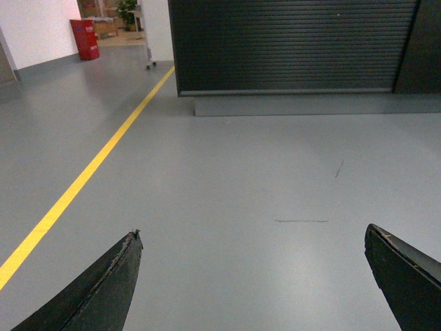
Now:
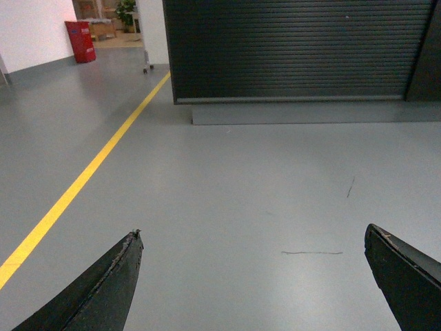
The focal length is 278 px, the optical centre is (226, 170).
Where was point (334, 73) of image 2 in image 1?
[327, 67]
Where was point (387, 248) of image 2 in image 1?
on the gripper
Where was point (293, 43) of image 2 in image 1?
[289, 39]
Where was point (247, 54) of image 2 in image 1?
[247, 49]
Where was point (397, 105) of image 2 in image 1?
[386, 98]
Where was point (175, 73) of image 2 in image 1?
[179, 67]
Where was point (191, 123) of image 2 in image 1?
[194, 115]
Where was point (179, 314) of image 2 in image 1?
[188, 269]
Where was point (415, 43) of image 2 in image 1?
[402, 39]
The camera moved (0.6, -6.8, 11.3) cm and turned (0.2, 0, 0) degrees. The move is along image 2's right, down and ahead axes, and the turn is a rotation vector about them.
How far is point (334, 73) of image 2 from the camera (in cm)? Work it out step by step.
Match in image 1: (327, 67)
Lens distortion: small
With the camera's turn undone = (327, 67) rotated by (-0.2, 0, 0) degrees = (327, 68)
Parallax in x = 327 − 334 = -7 px, too small to triangulate
Estimated depth ≈ 150.1 cm
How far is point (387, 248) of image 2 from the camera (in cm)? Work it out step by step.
Match in image 1: it moves with the camera, so can't triangulate
Estimated depth ≈ 8.6 cm
